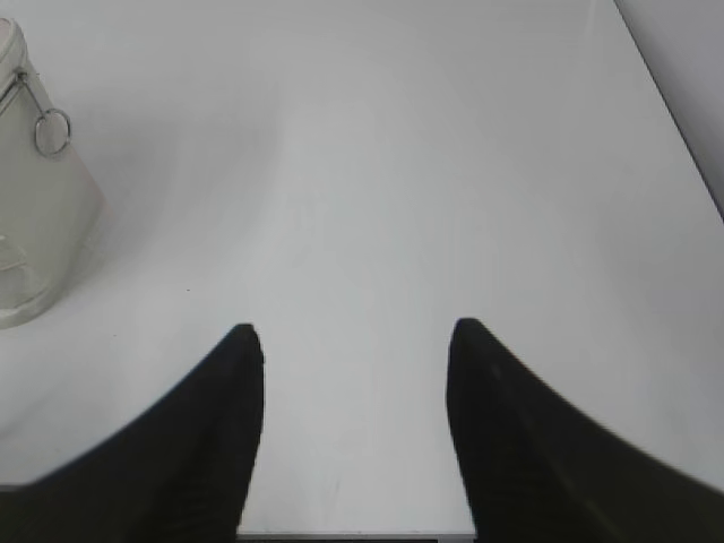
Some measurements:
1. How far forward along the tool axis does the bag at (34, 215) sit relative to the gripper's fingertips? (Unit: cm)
Approx. 23.9cm.
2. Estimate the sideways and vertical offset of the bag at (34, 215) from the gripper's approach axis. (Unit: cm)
It's 20.2cm left and 5.3cm down.
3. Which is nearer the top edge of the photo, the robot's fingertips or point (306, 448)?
The robot's fingertips are nearer the top of the photo than point (306, 448).
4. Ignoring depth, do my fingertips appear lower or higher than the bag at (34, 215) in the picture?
The fingertips are lower in the picture.
